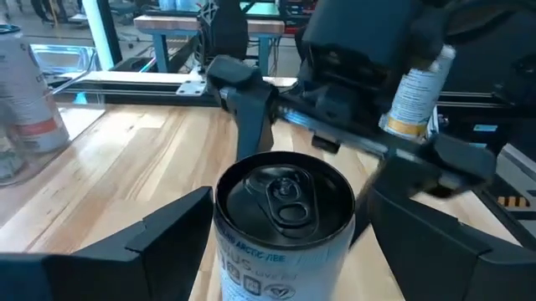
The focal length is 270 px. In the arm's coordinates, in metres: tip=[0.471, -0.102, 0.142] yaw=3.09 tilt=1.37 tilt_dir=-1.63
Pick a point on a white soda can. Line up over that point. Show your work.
White soda can: at (404, 122)
Going straight down, the gripper lands at: (294, 201)
Gap right in the image ≈ 0.193 m
Gap up in the image ≈ 0.281 m
Image right, in the arm's axes = (cos(yaw), sin(yaw)) = (cos(3.09), sin(3.09)) = (-0.999, 0.052)
Image up, in the arm's axes = (-sin(yaw), cos(yaw)) = (-0.052, -0.999)
Move = gap right × image right + gap up × image up = 0.193 × (-0.999, 0.052) + 0.281 × (-0.052, -0.999) = (-0.207, -0.271) m
Goal = tip + move = (0.471, -0.102) + (-0.207, -0.271) = (0.264, -0.373) m
Distance to move = √((-0.207)² + (-0.271)²) = 0.341 m
Lined up before moving (within 0.02 m)? 0.341 ≥ 0.02, so no
